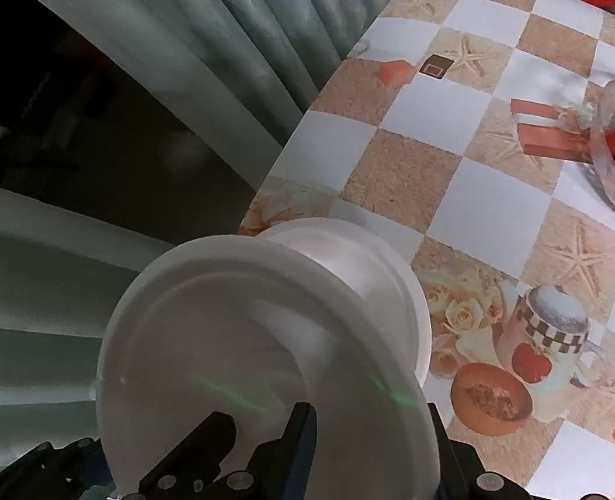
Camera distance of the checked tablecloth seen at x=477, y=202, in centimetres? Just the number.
20.9
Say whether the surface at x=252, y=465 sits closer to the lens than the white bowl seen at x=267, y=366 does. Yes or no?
Yes.
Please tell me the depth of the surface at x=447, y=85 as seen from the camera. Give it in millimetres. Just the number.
238
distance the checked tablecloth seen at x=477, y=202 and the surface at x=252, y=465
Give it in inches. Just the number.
7.8
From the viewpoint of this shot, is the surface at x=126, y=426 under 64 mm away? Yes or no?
No.
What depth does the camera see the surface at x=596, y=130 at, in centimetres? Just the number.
15.2
